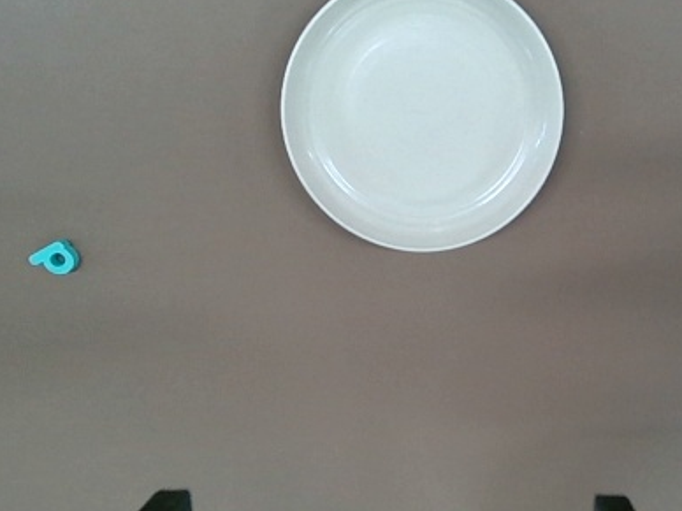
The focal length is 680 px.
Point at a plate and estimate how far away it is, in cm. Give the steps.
Location: (422, 102)
Opposite edges: (282, 108), (561, 108)
Size in the image = 561 - 282 = 279 px
Real size ~ 19.8 cm
Depth = focal length * real size / size in the image = 680 * 19.8 / 279 = 48.3 cm
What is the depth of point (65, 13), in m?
0.470
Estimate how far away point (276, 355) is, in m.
0.566
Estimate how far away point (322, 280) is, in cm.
54.5
